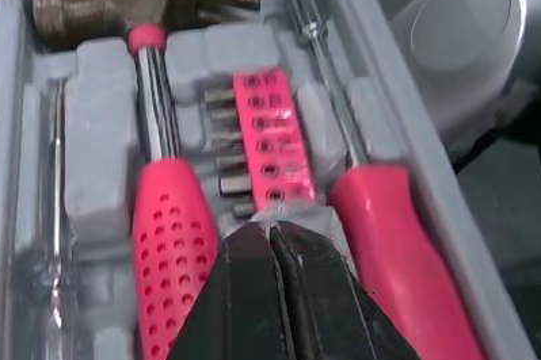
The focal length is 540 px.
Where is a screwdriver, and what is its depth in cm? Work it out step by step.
Position in the image: (406, 276)
Opposite edges: (354, 260), (423, 231)
Size in the image = √((423 − 354)² + (260 − 231)²) = 75 px
True size ≈ 1.8 cm
Distance = focal length × true size ÷ size in the image = 540 × 1.8 ÷ 75 = 13.0 cm
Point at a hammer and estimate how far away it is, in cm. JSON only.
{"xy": [137, 6], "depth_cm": 17.1}
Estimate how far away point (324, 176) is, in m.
0.143
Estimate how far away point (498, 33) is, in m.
0.272
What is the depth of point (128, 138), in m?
0.146
